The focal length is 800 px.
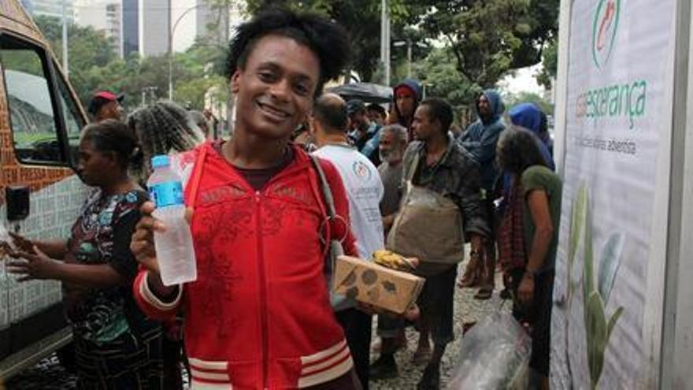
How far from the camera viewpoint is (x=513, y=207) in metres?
4.66

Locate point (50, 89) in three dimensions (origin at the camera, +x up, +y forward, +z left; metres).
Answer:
(0.65, 4.95, 1.82)

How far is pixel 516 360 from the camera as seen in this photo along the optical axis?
402 cm

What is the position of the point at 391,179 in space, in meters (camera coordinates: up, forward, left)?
(0.11, 5.76, -0.33)

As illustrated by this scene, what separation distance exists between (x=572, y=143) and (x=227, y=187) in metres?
2.22

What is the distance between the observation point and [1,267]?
12.7 feet

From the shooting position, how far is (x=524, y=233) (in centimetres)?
456

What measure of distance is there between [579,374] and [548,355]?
4.96 ft

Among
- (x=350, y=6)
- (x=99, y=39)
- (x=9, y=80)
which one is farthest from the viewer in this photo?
(x=99, y=39)

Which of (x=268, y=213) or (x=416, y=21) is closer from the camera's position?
(x=268, y=213)

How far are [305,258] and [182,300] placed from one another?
0.34 meters

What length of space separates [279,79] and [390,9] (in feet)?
50.3

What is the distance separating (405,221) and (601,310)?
8.12ft

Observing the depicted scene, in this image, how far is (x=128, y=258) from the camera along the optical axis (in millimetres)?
2941

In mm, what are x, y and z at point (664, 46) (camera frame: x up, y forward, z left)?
(373, 2023, -801)

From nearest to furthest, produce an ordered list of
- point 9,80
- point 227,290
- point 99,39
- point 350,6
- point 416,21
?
point 227,290, point 9,80, point 350,6, point 416,21, point 99,39

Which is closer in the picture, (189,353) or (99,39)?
(189,353)

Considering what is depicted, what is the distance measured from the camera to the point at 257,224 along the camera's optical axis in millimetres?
2031

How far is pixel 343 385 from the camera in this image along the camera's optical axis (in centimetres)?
214

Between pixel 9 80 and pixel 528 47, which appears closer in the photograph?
pixel 9 80

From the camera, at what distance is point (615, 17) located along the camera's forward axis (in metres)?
2.69

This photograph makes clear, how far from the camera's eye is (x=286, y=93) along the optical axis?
205 centimetres

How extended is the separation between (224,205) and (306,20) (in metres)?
0.56
